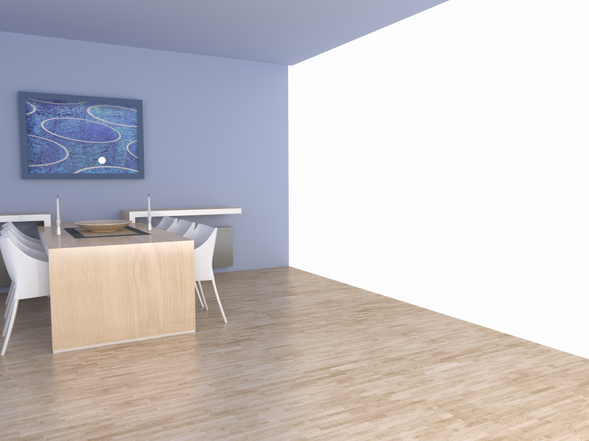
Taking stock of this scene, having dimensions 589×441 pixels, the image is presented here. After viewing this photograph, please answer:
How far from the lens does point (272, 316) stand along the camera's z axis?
441 centimetres

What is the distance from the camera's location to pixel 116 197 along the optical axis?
19.2ft

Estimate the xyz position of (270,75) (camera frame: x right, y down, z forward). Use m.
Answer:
(-0.31, -1.90, 6.66)

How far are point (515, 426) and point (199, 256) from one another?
256 cm

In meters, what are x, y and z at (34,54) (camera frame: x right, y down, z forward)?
(-2.73, -1.74, 5.35)

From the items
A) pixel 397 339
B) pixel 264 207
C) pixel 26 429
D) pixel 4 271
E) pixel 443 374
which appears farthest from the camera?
pixel 264 207

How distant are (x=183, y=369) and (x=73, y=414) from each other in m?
0.74

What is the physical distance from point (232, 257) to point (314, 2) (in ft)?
10.8

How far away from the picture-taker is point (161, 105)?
6017 mm

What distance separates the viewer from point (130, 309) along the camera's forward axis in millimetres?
3703

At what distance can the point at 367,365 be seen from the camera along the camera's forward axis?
10.6ft

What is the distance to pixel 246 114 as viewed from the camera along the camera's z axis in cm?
653

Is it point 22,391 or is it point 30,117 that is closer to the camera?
point 22,391

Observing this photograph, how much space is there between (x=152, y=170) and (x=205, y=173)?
66cm

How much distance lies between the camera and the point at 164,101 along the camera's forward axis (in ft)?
19.8

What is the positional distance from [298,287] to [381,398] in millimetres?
2891

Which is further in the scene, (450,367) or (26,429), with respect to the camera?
(450,367)

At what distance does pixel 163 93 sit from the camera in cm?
602

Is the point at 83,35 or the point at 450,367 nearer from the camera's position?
the point at 450,367

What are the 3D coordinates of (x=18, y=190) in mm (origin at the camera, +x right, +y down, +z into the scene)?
(-2907, -312, 5364)

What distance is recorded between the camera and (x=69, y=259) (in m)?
3.49

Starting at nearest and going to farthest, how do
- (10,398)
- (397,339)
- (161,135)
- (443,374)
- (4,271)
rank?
(10,398) → (443,374) → (397,339) → (4,271) → (161,135)

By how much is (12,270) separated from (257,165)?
363 cm
